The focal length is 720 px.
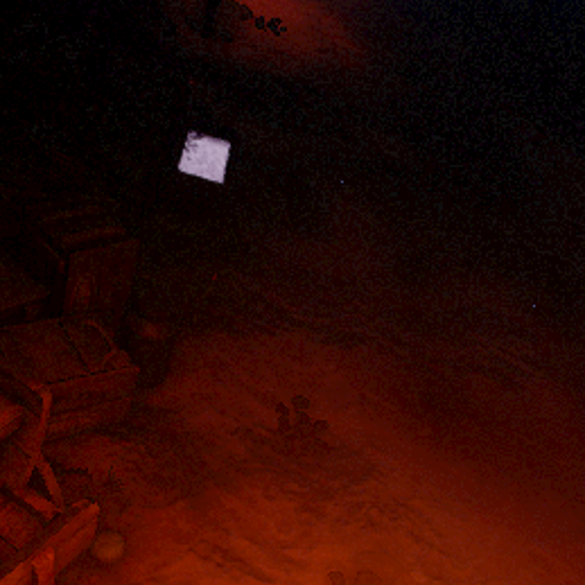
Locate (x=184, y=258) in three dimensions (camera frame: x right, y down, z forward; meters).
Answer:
(-1.10, -0.30, 7.48)

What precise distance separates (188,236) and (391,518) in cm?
379

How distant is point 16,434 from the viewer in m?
3.53

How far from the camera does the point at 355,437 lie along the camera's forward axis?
619cm

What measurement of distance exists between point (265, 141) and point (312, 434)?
5417mm

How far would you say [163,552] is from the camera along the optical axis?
186 inches

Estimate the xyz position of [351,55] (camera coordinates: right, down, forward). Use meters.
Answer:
(1.14, -4.45, 14.52)

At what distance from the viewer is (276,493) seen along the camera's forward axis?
17.7 feet

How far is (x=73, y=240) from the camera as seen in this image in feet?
17.4

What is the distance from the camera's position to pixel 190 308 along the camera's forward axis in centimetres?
680

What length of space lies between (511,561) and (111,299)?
12.5ft

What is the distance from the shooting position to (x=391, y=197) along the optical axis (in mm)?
10164

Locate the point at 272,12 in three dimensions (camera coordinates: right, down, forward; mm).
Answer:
(-392, -5402, 15013)

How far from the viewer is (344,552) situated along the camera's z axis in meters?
5.14

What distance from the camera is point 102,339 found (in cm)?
532

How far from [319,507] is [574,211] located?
8.39 metres
